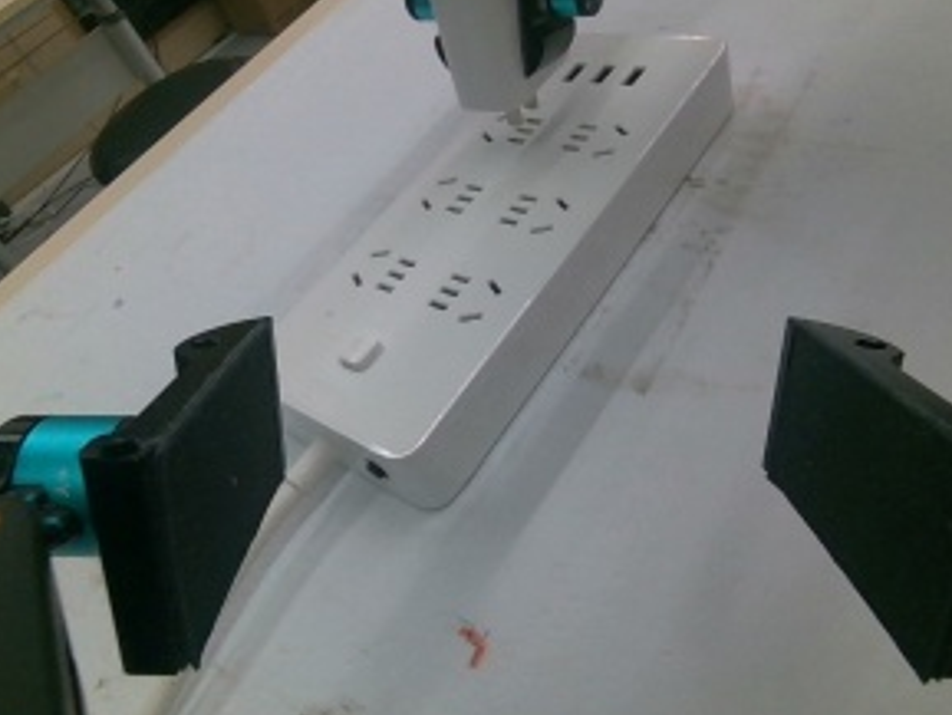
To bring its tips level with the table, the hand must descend 3.8 in.
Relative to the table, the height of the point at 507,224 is 1.2 in.
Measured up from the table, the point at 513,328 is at 1.1 in.
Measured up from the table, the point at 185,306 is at 0.0 in.
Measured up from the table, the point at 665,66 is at 1.2 in.
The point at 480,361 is 1.2 in above the table.
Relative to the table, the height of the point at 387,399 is 1.2 in.
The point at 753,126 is 0.0 in above the table.
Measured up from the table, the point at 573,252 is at 1.1 in.
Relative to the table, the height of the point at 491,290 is 1.2 in.
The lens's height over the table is 7.3 in.
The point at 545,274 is 1.2 in above the table.
